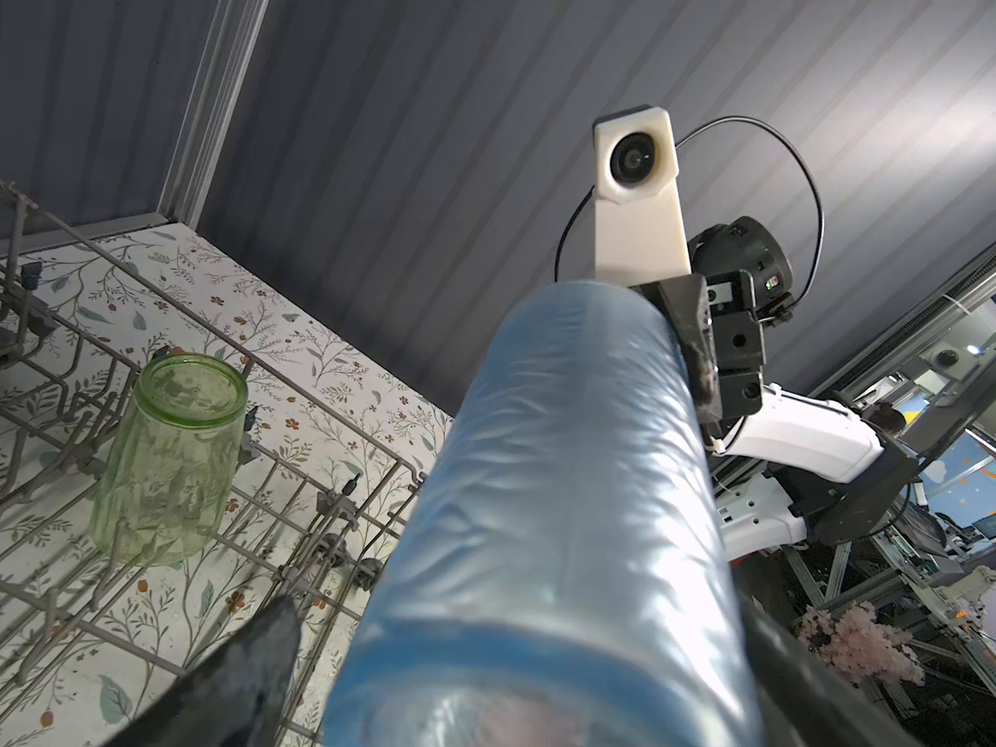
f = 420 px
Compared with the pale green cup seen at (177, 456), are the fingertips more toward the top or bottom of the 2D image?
The fingertips are closer to the bottom edge than the pale green cup seen at (177, 456).
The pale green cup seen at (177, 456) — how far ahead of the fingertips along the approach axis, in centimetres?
Still 15.4cm.
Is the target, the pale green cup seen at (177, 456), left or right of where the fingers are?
The pale green cup seen at (177, 456)? left.
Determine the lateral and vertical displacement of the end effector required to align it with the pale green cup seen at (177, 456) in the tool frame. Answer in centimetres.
The gripper should go 20.8cm left and 7.5cm down.
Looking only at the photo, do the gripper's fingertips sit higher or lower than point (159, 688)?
In the photo, the gripper's fingertips appear higher than point (159, 688).
